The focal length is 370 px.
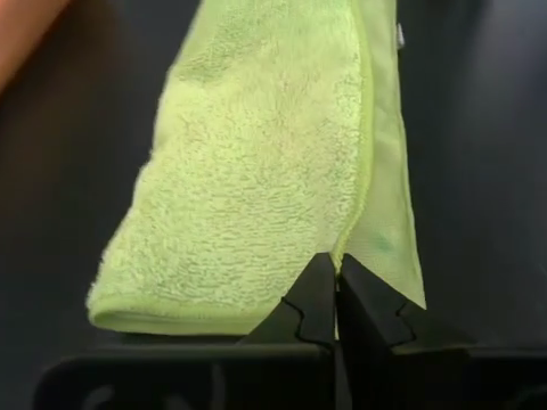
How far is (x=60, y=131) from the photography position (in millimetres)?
243

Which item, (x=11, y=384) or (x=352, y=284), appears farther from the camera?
(x=11, y=384)

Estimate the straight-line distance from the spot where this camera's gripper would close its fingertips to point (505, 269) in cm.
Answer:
13.6

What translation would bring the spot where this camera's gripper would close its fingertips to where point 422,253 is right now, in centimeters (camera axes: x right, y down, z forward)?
(6.3, 0.6, 8.8)

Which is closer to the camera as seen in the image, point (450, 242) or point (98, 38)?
point (450, 242)

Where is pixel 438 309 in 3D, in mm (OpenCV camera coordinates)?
(83, 53, 180)

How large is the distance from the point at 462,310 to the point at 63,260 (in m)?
0.21

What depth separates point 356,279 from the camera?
0.277ft

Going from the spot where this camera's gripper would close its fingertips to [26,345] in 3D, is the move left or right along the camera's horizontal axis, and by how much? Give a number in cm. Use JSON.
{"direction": "left", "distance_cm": 13.0}

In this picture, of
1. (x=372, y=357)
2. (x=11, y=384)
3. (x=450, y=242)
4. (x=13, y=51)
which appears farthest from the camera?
(x=13, y=51)

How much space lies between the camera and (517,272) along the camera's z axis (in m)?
0.19

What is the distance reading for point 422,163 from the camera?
0.23 meters

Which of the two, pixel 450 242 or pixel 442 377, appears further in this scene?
pixel 450 242

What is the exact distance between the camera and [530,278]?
0.614 feet

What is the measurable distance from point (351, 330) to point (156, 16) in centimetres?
31.4

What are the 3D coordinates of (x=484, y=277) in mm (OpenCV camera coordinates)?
(113, 39, 188)

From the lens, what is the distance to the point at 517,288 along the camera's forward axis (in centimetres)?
18.4

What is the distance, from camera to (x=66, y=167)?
0.23m

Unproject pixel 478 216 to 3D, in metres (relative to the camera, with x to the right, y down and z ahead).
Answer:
(0.120, 0.007, 0.208)

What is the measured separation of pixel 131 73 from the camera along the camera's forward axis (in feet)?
0.90

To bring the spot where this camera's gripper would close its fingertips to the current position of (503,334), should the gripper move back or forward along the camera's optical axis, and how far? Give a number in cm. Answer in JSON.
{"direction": "forward", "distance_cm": 6.4}

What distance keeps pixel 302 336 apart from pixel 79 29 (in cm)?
32.9

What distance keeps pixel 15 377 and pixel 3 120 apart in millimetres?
165

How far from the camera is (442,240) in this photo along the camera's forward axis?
0.655ft

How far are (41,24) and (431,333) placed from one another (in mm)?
345

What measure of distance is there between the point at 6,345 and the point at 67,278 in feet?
0.12

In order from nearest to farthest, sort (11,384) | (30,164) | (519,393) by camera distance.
1. (519,393)
2. (11,384)
3. (30,164)
